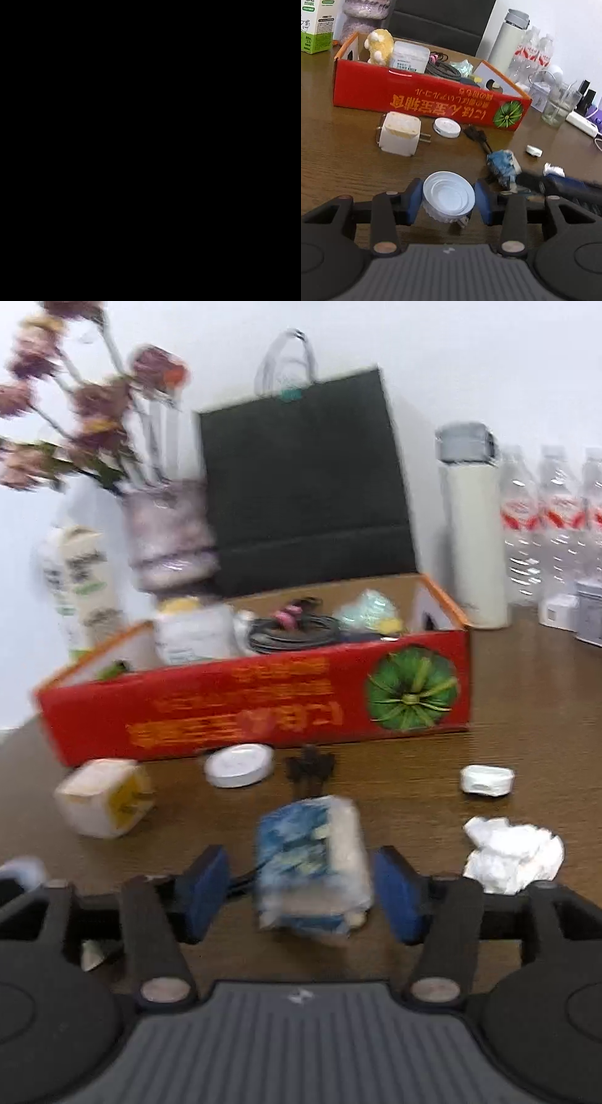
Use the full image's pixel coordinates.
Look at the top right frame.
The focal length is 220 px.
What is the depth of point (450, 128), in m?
0.32
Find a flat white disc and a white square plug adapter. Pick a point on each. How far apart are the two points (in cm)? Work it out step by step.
Flat white disc: pixel (447, 128), depth ≈ 31.4 cm
White square plug adapter: pixel (400, 134), depth ≈ 23.2 cm
Offset across the image ≈ 5.1 cm
Depth offset = 31.4 − 23.2 = 8.2 cm
Total distance = √(offset across the image² + depth offset²) = √(5.1² + 8.2²) = 9.7 cm
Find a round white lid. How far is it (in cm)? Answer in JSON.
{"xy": [449, 197], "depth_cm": 14.0}
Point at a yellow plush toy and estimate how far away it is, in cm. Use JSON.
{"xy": [380, 47], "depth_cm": 39.2}
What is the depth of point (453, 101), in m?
0.33
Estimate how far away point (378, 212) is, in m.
0.08
